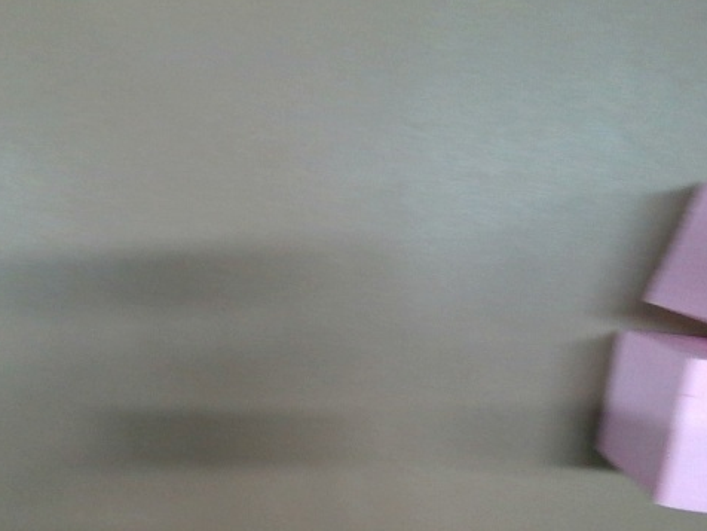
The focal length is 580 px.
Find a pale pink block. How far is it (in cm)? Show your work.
Pixel: (670, 430)
Edges: (666, 504), (683, 337)
Size in the image = √((683 - 666)² + (504 - 337)²) = 168 px
True size ≈ 7.3 cm
Depth = focal length × true size / size in the image = 580 × 7.3 / 168 = 25.2 cm
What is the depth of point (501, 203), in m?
0.271
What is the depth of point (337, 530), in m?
0.316
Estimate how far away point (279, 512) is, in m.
0.318
